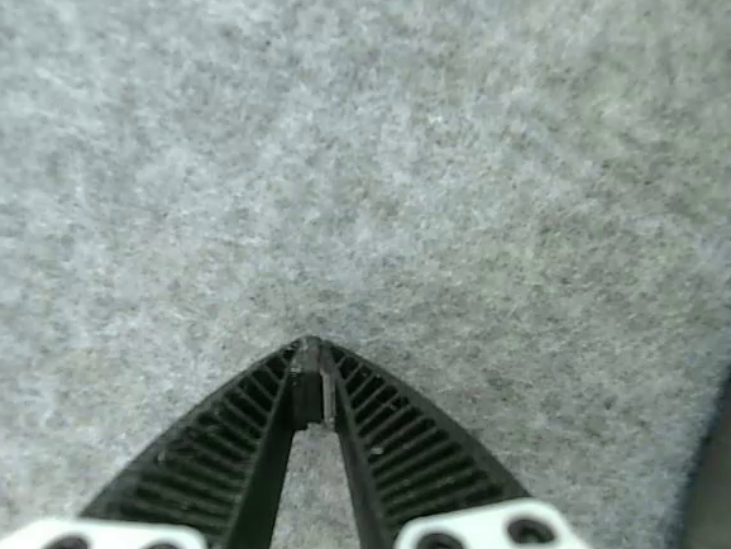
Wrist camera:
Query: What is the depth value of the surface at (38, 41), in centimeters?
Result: 10.4 centimeters
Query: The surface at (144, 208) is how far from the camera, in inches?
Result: 4.4 inches
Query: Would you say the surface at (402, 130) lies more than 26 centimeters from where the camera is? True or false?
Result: False
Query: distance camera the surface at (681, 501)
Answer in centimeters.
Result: 13.3 centimeters
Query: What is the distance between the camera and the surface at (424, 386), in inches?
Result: 4.9 inches
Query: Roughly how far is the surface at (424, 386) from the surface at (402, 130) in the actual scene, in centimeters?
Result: 5.3 centimeters
